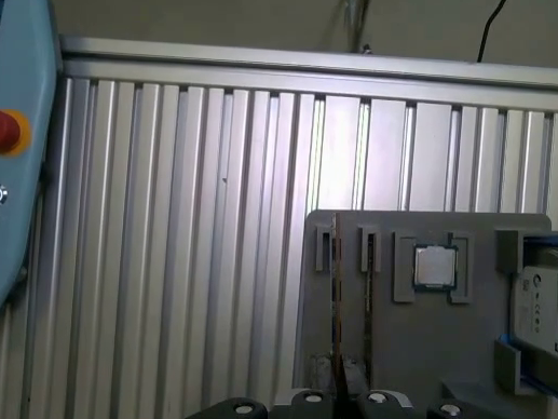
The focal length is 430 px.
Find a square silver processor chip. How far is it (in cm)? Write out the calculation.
Position in the image: (435, 261)
Opposite edges: (434, 289), (435, 245)
Size in the image = √((435 − 434)² + (289 − 245)²) = 44 px
Actual size ≈ 3.5 cm
Depth = focal length × actual size / size in the image = 430 × 3.5 / 44 = 34.2 cm
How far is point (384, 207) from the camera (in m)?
0.363
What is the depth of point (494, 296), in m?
0.355
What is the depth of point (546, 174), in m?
0.362
